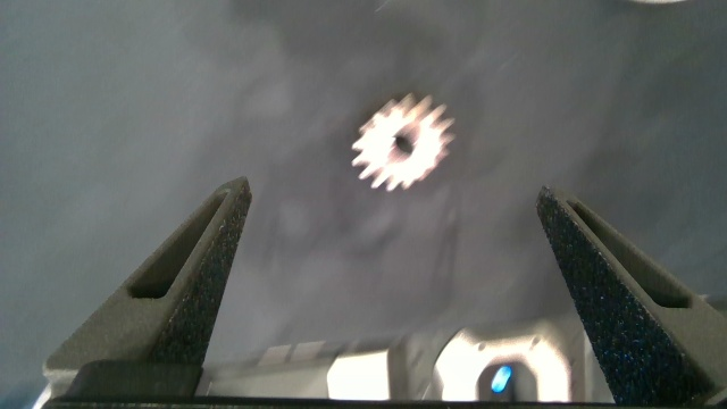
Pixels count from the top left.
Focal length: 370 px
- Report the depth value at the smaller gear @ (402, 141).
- 17.4 centimeters.
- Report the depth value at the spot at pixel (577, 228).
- 10.0 centimeters.
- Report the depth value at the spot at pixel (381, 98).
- 17.8 centimeters.
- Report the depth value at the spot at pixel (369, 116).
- 18.2 centimeters.
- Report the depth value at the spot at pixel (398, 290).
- 25.1 centimeters.
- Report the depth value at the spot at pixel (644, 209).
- 24.1 centimeters.
